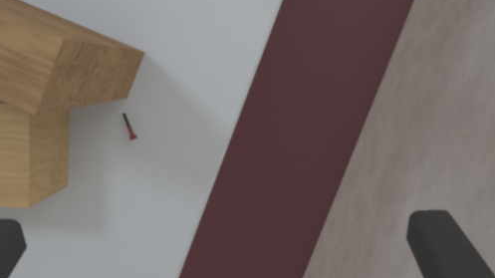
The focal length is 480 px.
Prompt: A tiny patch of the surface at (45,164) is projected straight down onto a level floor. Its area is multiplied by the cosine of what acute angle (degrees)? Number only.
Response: 90

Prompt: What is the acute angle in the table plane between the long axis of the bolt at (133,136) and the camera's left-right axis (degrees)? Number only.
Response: 69

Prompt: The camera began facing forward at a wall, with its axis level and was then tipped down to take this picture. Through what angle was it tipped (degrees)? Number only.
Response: 82

